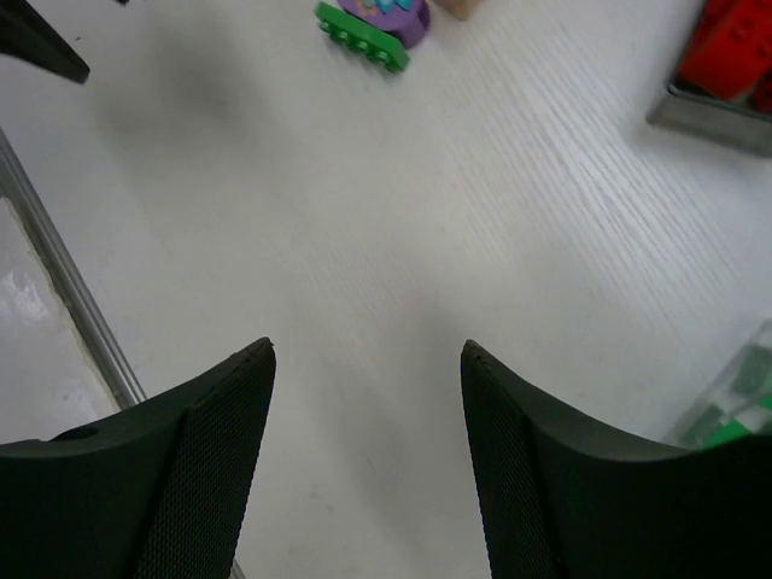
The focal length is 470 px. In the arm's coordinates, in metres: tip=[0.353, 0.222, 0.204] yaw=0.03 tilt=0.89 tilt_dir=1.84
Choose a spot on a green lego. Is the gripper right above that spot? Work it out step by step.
Green lego: pixel (350, 30)
Spot straight below the gripper: (452, 311)
Gap right in the image ~ -0.062 m
Gap up in the image ~ 0.185 m
Image right, in the arm's axes = (cos(yaw), sin(yaw)) = (cos(0.03), sin(0.03)) = (1.000, 0.030)
Image up, in the arm's axes = (-sin(yaw), cos(yaw)) = (-0.030, 1.000)
Move = gap right * image right + gap up * image up = -0.062 * (1.000, 0.030) + 0.185 * (-0.030, 1.000) = (-0.068, 0.183) m
Target = tip + move = (0.353, 0.222) + (-0.068, 0.183) = (0.285, 0.405) m
Distance to move = sqrt((-0.068)**2 + 0.183**2) = 0.195 m
Lined up (within 0.02 m)? 0.195 >= 0.02, so no
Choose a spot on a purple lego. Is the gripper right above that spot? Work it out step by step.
Purple lego: pixel (405, 18)
Spot straight below the gripper: (452, 311)
Gap right in the image ~ -0.025 m
Gap up in the image ~ 0.187 m
Image right, in the arm's axes = (cos(yaw), sin(yaw)) = (cos(0.03), sin(0.03)) = (1.000, 0.030)
Image up, in the arm's axes = (-sin(yaw), cos(yaw)) = (-0.030, 1.000)
Move = gap right * image right + gap up * image up = -0.025 * (1.000, 0.030) + 0.187 * (-0.030, 1.000) = (-0.031, 0.186) m
Target = tip + move = (0.353, 0.222) + (-0.031, 0.186) = (0.322, 0.408) m
Distance to move = sqrt((-0.031)**2 + 0.186**2) = 0.189 m
Lined up (within 0.02 m)? 0.189 >= 0.02, so no
